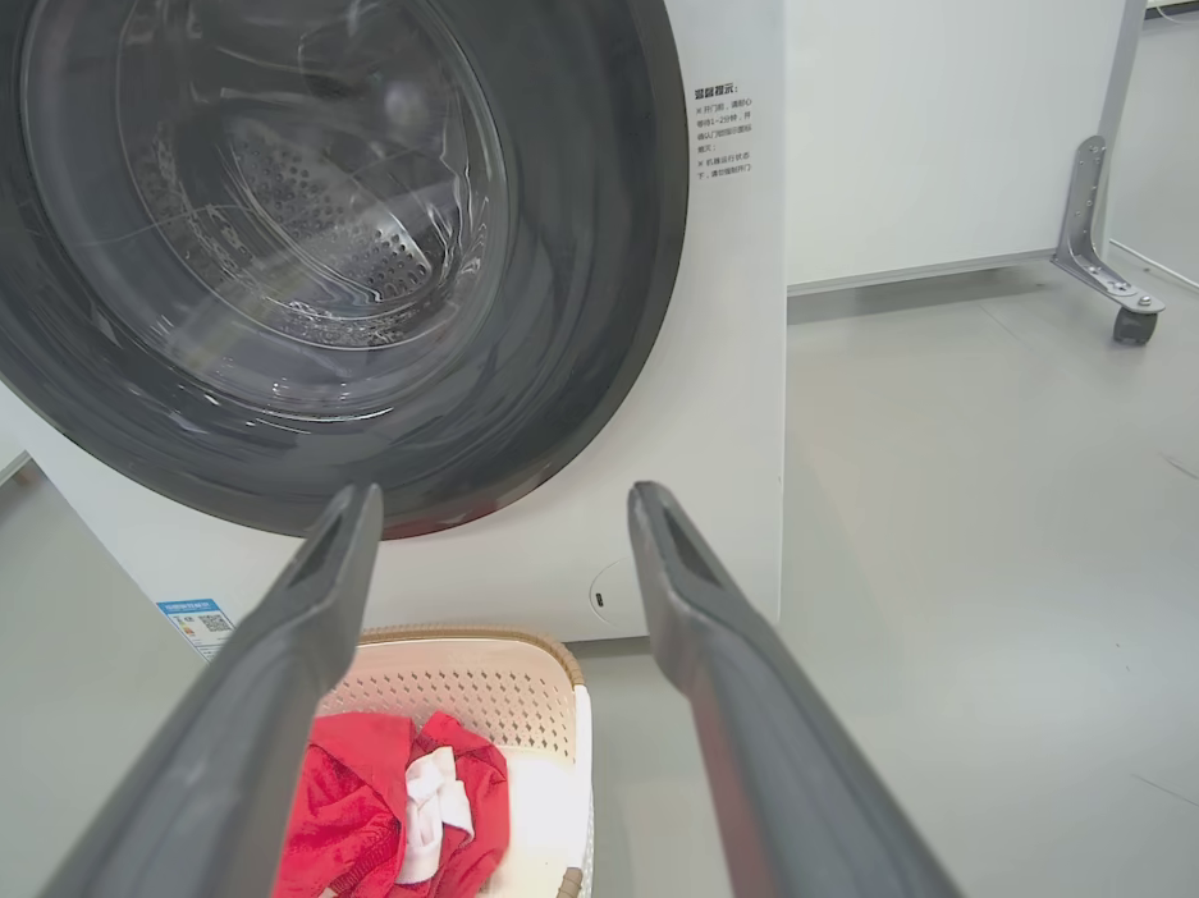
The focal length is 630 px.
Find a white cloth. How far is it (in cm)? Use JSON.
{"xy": [439, 800], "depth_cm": 46.0}
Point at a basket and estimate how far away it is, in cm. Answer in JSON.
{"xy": [479, 672], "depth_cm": 50.6}
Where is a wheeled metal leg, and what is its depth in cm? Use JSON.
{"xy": [1075, 260], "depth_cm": 89.3}
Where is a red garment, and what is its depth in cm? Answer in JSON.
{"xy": [348, 842], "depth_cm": 42.0}
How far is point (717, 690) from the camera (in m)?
0.076
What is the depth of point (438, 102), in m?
0.335
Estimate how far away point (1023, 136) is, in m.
0.834
